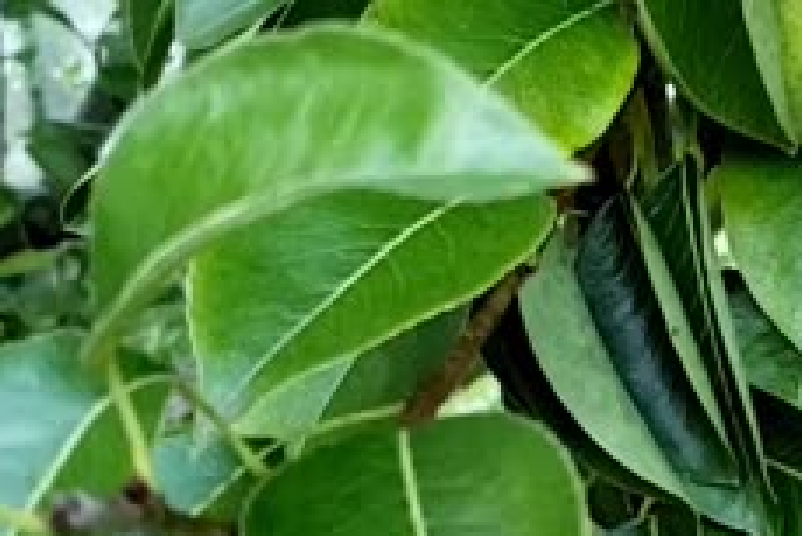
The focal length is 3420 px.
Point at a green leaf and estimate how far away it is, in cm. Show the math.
Location: (295, 148)
Opposite edges: (92, 201), (502, 99)
Size in pixels = sqrt((502 - 92)**2 + (201 - 99)**2) = 422 px
True size ~ 6.3 cm
Depth = focal length * true size / size in pixels = 3420 * 6.3 / 422 = 51.1 cm
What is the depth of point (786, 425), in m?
0.726
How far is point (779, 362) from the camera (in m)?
0.735
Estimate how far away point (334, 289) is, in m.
0.614
